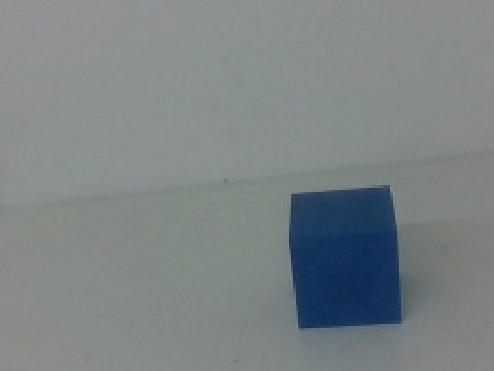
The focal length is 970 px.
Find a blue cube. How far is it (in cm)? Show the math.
Location: (348, 257)
Edge pixels: (339, 191), (351, 327)
Size in the image = sqrt((351 - 339)^2 + (327 - 191)^2) = 137 px
Physical size ≈ 6.7 cm
Distance from the camera = focal length * physical size / size in the image = 970 * 6.7 / 137 = 47.4 cm
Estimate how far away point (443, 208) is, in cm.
58.3
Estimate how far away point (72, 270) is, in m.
0.584
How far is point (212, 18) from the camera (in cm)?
61.3
